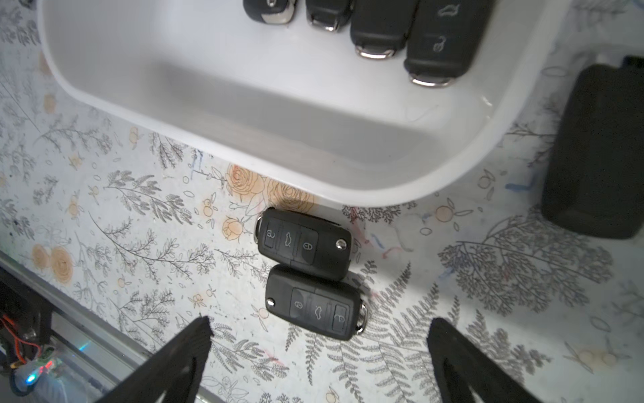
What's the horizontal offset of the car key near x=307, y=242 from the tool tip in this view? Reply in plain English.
Probably 0.008 m to the left.
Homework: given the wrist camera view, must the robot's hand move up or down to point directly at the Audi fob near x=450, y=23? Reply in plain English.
Up, in the camera frame.
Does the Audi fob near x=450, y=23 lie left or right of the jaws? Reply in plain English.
It's right for the Audi fob near x=450, y=23.
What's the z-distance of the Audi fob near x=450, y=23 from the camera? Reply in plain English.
Its depth is about 0.108 m.
